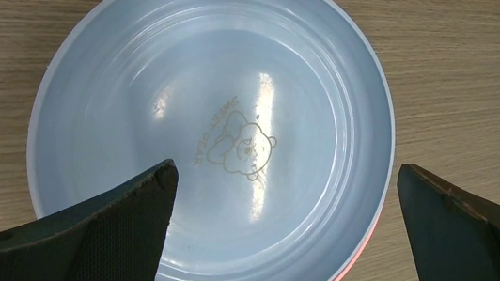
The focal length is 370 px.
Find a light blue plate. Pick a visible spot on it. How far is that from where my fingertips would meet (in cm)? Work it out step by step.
Where the fingertips would meet: pixel (290, 169), depth ≈ 14.9 cm
Light blue plate: pixel (226, 70), depth ≈ 21.7 cm
Ahead = object depth - fingertip depth = 21.7 - 14.9 = 6.8 cm
Right of the fingertips ≈ -3.9 cm
Down from the fingertips ≈ -5.0 cm
Total distance = sqrt(ahead^2 + right^2 + down^2) = sqrt(6.8^2 + (-3.9)^2 + (-5.0)^2) = 9.3 cm
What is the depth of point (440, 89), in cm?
30.4
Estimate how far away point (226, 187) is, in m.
0.227
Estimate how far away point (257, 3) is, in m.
0.207
